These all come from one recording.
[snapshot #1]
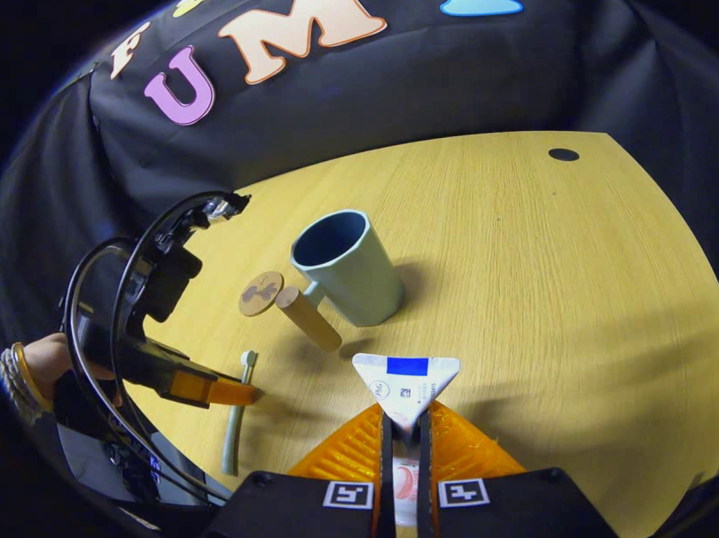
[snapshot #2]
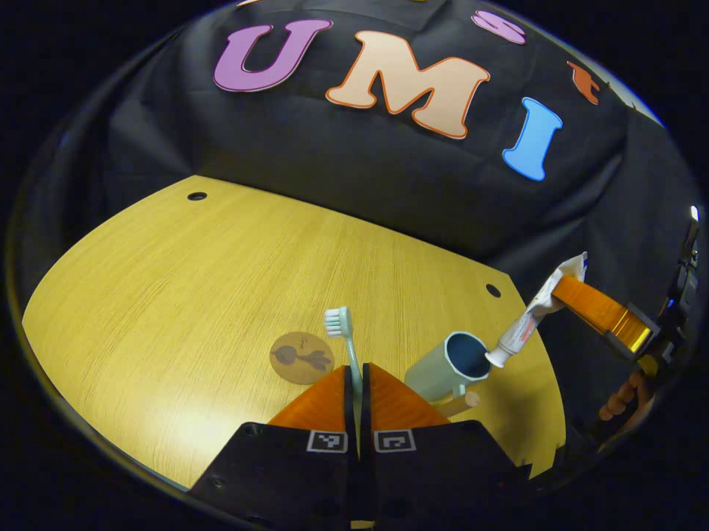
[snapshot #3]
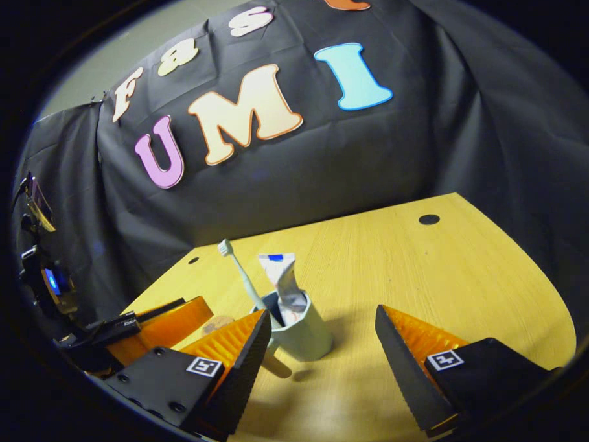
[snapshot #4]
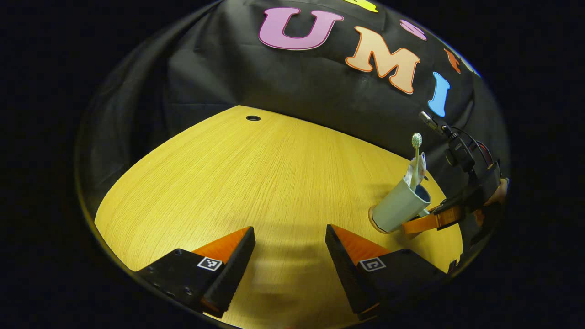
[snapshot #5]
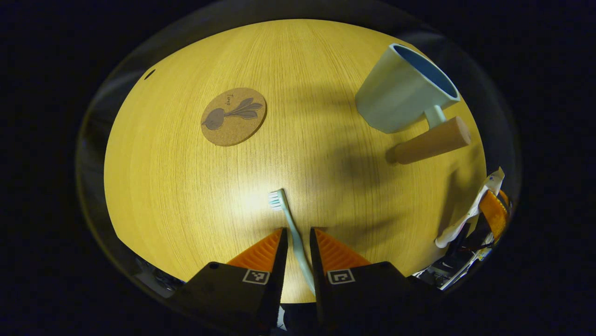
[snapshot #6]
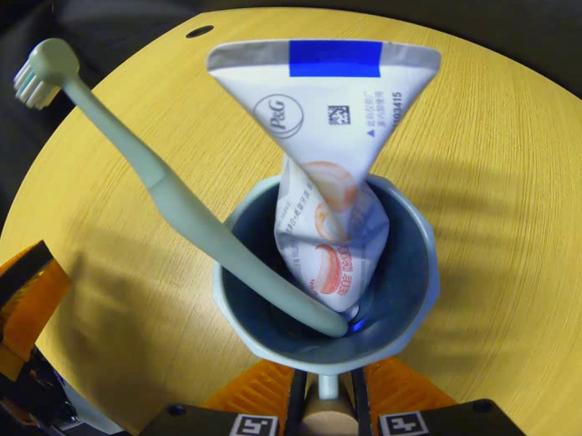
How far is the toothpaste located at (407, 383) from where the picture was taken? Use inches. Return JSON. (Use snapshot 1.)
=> {"value_in": 4.8}
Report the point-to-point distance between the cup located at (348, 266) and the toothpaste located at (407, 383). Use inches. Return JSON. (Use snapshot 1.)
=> {"value_in": 5.2}
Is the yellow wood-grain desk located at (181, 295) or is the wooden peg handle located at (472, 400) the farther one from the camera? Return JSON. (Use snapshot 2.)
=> {"value": "yellow wood-grain desk"}
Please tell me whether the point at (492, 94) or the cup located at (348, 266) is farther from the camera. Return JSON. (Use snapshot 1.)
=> {"value": "point at (492, 94)"}
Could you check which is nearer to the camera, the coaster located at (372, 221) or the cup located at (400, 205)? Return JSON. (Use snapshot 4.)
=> {"value": "cup"}
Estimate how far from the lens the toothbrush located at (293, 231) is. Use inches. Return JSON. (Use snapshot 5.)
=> {"value_in": 5.5}
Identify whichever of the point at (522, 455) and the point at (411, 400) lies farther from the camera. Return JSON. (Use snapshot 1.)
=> {"value": "point at (522, 455)"}
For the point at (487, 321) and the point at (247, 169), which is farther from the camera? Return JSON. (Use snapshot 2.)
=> {"value": "point at (247, 169)"}
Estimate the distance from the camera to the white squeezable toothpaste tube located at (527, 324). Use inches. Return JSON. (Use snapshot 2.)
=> {"value_in": 7.8}
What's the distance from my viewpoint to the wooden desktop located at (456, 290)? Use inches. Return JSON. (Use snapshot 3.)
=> {"value_in": 8.4}
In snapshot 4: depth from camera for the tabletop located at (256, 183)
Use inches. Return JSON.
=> {"value_in": 9.8}
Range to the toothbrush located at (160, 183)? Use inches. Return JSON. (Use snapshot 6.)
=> {"value_in": 2.4}
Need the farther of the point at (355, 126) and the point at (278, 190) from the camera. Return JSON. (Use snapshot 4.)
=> {"value": "point at (355, 126)"}
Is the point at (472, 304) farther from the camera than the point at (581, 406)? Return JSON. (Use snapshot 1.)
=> {"value": true}
